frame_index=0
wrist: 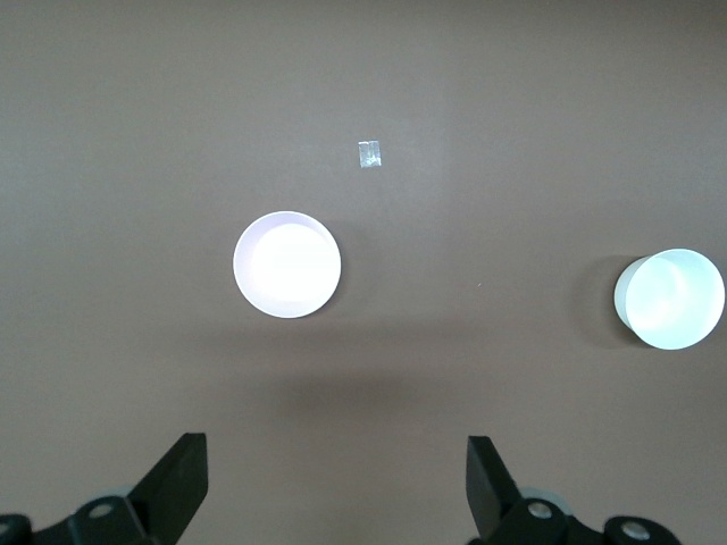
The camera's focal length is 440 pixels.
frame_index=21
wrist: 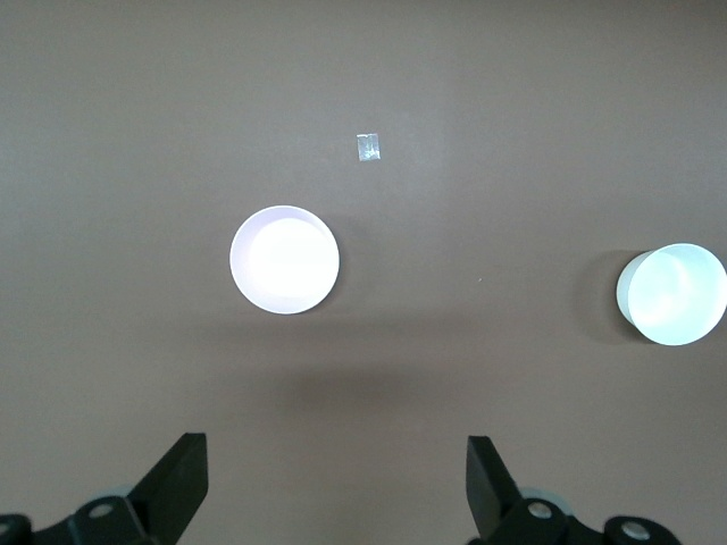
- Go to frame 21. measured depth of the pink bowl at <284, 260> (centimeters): 52
